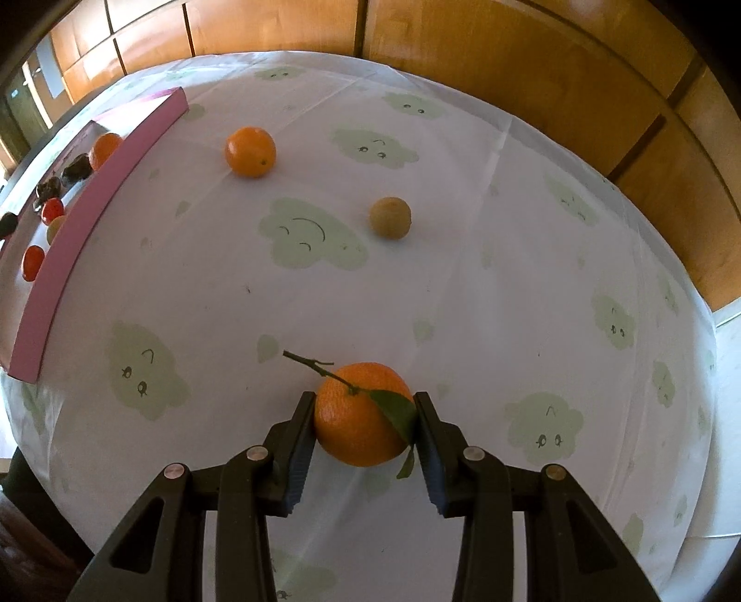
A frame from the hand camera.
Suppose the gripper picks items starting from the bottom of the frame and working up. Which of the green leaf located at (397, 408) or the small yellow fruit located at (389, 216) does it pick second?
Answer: the small yellow fruit
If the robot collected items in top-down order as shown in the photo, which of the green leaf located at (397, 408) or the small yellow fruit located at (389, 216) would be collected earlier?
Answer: the small yellow fruit
